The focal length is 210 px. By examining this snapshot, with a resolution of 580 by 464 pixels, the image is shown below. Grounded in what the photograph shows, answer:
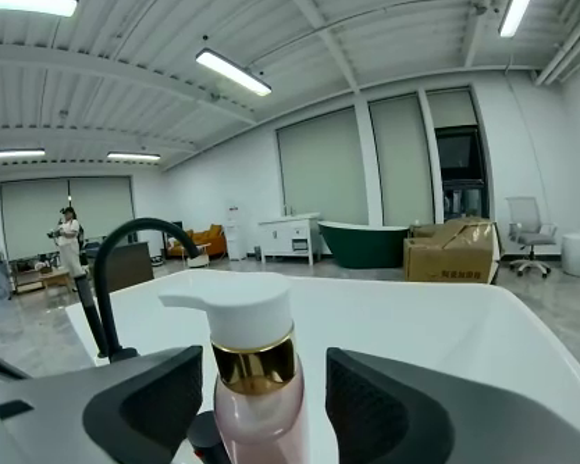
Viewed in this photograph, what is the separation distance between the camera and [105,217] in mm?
4317

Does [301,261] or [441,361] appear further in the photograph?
[301,261]

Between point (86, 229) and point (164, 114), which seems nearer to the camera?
point (164, 114)

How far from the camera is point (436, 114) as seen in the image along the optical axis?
2.798 meters

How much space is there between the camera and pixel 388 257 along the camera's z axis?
9.035 ft

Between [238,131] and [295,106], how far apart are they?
134.0cm

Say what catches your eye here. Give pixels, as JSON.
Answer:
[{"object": "bottle", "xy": [256, 414]}]

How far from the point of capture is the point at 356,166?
11.339 feet

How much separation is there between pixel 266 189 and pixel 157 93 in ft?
8.450

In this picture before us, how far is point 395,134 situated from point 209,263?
13.351ft

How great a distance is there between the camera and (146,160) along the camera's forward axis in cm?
488.2

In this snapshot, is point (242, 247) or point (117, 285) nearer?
point (117, 285)

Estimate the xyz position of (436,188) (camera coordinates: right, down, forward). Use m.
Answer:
(2.174, -0.676, 2.873)

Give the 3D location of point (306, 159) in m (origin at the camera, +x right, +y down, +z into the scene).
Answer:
(0.325, -1.359, 3.868)

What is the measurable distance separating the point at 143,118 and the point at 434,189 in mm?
4905

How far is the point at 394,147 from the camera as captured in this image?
124.58 inches

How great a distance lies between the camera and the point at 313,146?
3774mm

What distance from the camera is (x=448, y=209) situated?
290.8 centimetres
